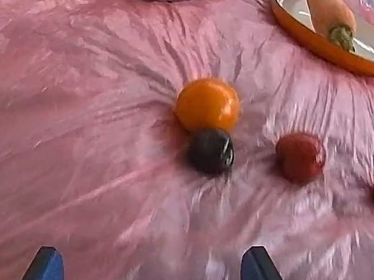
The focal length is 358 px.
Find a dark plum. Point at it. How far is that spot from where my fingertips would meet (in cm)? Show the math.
Where the fingertips would meet: at (147, 254), depth ≈ 13.1 cm
Dark plum: at (210, 150), depth ≈ 19.6 cm
Ahead = object depth - fingertip depth = 19.6 - 13.1 = 6.5 cm
Right of the fingertips ≈ 3.4 cm
Down from the fingertips ≈ -4.1 cm
Straight-line distance = √(ahead² + right² + down²) = √(6.5² + 3.4² + (-4.1)²) = 8.4 cm
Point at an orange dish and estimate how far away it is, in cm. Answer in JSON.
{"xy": [368, 63], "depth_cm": 30.9}
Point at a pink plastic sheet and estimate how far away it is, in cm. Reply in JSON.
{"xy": [31, 130], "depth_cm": 18.3}
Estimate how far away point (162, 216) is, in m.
0.175
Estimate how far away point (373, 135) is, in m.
0.251
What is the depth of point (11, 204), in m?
0.159
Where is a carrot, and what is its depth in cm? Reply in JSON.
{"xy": [328, 5], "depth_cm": 32.7}
